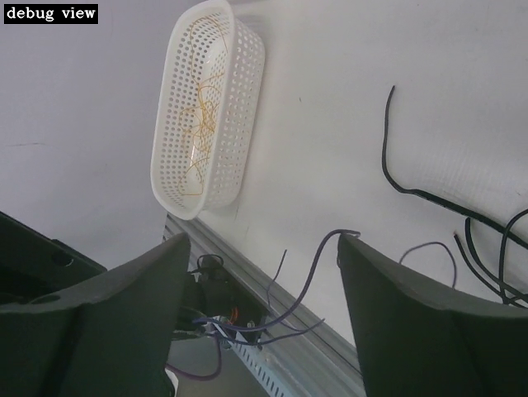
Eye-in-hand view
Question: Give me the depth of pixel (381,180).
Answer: Its depth is about 365mm.

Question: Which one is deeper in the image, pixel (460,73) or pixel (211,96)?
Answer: Pixel (211,96) is the more distant one.

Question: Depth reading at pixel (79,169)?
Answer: About 651mm.

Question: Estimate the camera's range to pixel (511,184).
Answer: Pixel (511,184) sits about 273mm away.

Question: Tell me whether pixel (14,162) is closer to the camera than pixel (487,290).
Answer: No

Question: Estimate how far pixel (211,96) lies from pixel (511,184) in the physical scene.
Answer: 536mm

